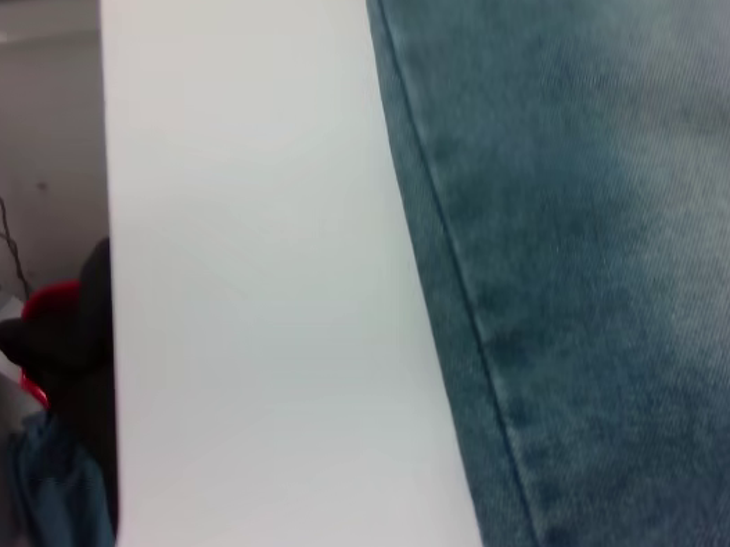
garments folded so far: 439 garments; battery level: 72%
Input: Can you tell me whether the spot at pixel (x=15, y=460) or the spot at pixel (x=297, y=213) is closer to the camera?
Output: spot at pixel (x=297, y=213)
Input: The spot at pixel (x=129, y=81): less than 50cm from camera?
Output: yep
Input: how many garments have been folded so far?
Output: 439 garments have been folded so far.
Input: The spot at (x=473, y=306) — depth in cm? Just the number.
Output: 23.7
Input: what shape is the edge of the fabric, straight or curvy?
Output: mostly straight
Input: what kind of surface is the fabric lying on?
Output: it's lying on a plain, smooth white surface.
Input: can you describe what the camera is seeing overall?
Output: it's a close-up of some blue denim with a stitched edge, lying on a white surface. off to the left, past the edge of that surface, there's a blurry background with something red, some dark material and a bit of blue cloth.
